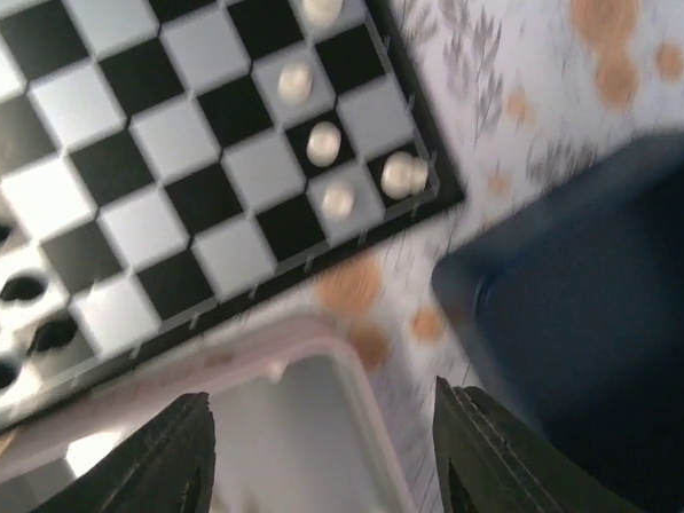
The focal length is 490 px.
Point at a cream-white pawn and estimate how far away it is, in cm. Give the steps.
Pixel: (324, 141)
Edges: (319, 166), (328, 121)
Span in pixels = √((328 − 319)² + (166 − 121)²) = 46 px
Actual span ≈ 2.3 cm
Distance from the camera = focal length × actual span ÷ span in pixels = 490 × 2.3 ÷ 46 = 24.5 cm
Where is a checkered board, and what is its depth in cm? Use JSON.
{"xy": [102, 65], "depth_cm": 22.5}
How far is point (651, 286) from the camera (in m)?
0.317
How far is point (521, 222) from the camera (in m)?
0.269
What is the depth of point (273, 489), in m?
0.281
